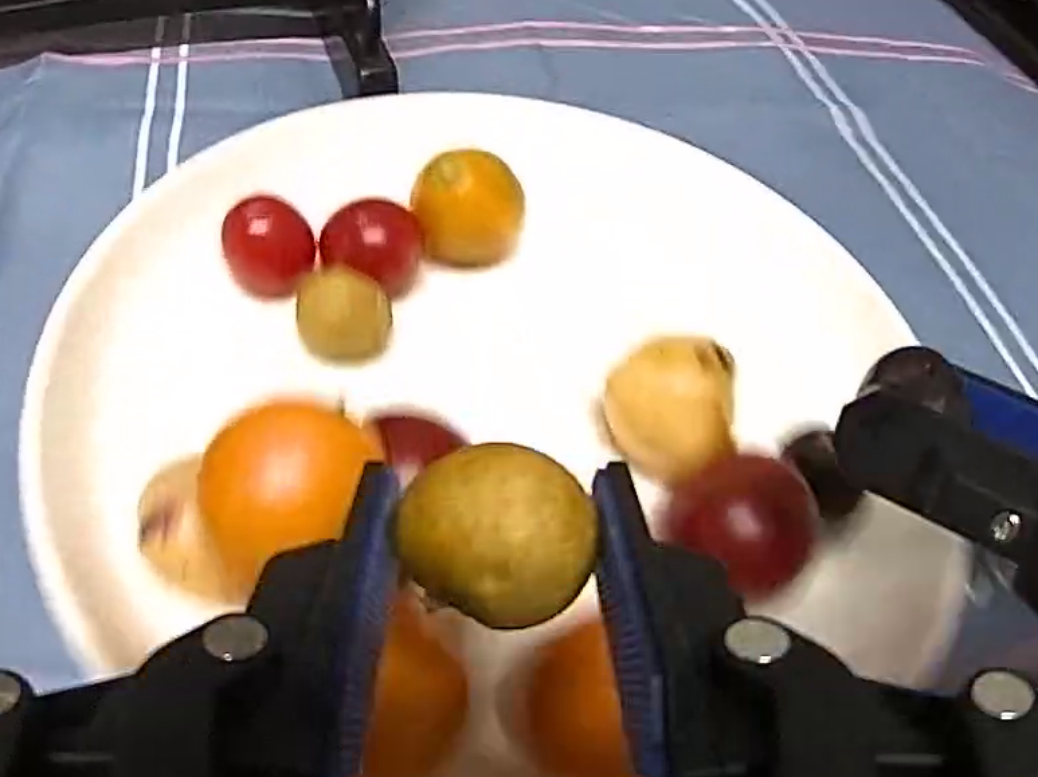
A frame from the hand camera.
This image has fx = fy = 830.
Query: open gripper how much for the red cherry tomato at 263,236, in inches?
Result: 1.1 inches
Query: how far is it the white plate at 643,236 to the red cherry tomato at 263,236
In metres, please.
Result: 0.131 metres
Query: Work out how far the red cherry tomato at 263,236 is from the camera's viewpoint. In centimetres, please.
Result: 23.7 centimetres
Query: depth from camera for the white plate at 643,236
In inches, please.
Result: 11.3 inches
